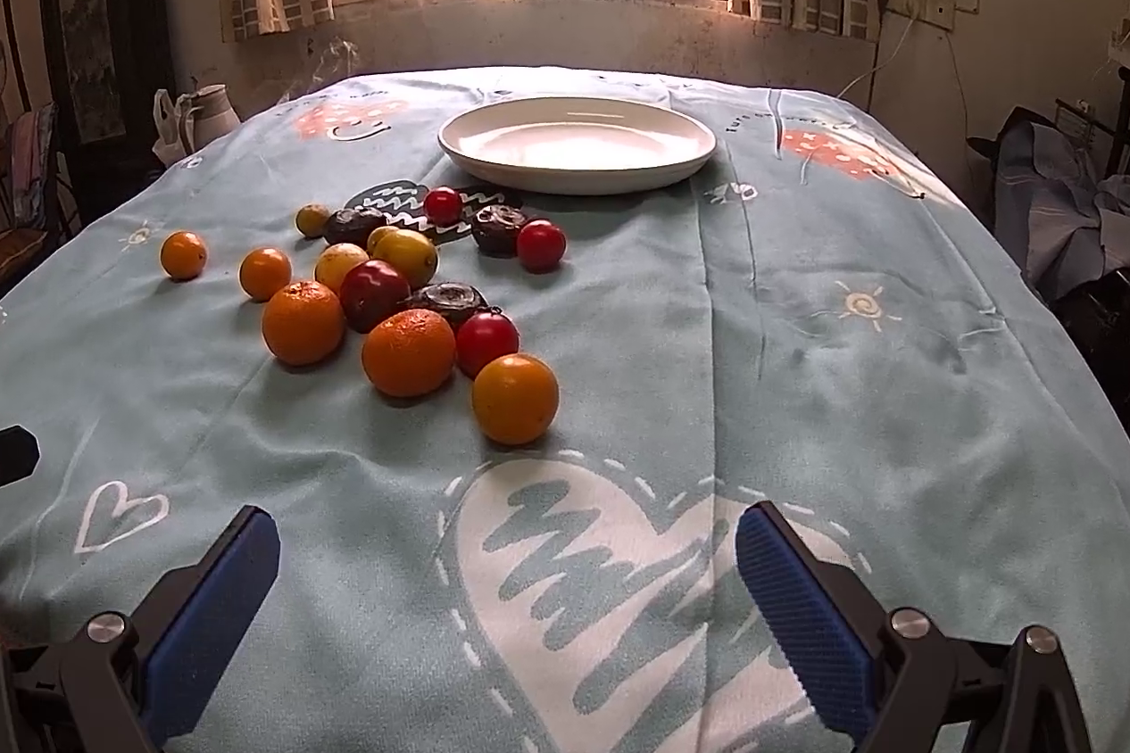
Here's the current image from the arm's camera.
the smaller orange fruit at pixel (411, 348) depth value (cm)	24.3
distance from the white plate at pixel (529, 143) to the smaller orange fruit at pixel (411, 348) (cm)	35.0
width of the smaller orange fruit at pixel (411, 348) in scene (cm)	4.4
